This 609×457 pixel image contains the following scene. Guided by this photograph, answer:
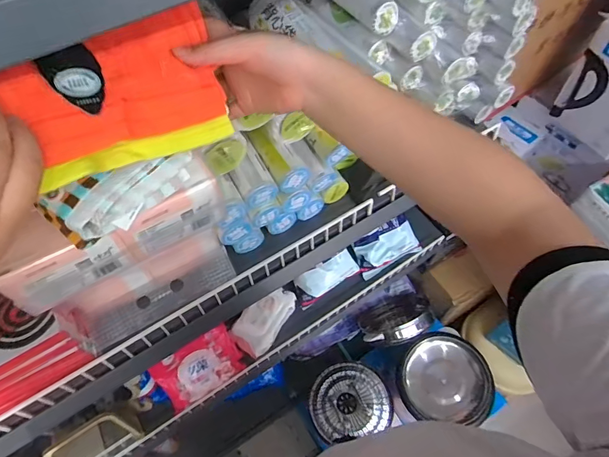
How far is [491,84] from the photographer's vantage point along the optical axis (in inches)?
28.09

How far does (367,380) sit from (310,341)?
241mm

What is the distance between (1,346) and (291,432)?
1.04 metres

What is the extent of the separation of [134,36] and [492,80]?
1.970ft

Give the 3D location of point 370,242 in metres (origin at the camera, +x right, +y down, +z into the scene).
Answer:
(0.163, 0.035, 1.021)

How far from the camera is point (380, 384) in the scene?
1.09m

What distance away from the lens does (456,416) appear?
95.8cm

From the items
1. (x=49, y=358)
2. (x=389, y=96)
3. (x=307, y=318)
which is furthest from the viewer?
(x=307, y=318)

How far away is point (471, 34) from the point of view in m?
0.66

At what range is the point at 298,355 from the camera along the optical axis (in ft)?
4.16

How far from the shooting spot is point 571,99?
85.1 centimetres

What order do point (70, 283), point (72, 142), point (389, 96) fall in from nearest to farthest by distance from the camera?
point (72, 142) → point (389, 96) → point (70, 283)

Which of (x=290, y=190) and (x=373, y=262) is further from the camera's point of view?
(x=373, y=262)

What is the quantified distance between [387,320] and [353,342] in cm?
12.6

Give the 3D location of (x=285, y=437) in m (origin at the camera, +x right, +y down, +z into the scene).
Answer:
(-0.062, 0.666, 1.321)

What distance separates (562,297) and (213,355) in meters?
0.70

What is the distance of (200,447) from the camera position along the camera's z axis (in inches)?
48.50

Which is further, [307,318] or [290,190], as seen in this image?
[307,318]

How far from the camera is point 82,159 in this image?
0.29 m

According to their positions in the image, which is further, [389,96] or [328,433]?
[328,433]

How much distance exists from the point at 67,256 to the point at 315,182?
359 mm

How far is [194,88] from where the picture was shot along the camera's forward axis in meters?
0.35

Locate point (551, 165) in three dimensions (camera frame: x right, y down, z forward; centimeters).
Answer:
(61.0, -15.5, 102.3)
